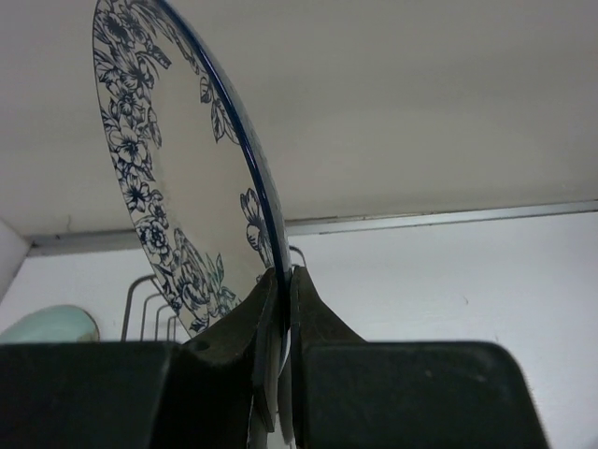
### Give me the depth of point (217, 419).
47 mm

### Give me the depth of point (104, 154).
602 mm

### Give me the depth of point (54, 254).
709 mm

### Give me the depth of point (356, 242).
655 mm

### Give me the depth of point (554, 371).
487 mm

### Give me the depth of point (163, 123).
207 mm

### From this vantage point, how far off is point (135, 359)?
33 mm

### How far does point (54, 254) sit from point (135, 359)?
820 mm

